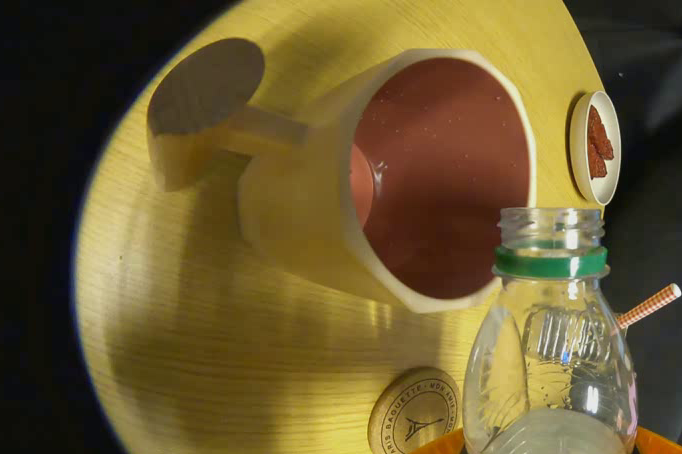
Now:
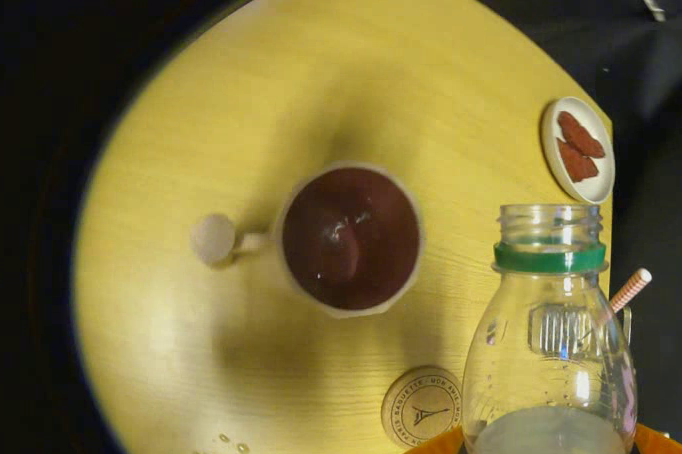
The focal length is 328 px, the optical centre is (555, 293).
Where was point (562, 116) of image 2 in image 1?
[591, 109]
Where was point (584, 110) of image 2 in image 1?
[607, 109]
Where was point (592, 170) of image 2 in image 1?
[602, 170]
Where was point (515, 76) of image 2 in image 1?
[556, 63]
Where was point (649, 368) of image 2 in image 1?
hidden
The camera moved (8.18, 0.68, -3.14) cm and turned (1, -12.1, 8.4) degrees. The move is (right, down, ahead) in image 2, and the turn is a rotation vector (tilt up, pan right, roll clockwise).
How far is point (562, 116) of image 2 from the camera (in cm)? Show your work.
In image 1: (591, 109)
Lens distortion: too large to triangulate
Estimated depth ~ 43.1 cm
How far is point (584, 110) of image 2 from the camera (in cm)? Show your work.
In image 1: (607, 109)
Lens distortion: too large to triangulate
Estimated depth ~ 47.8 cm
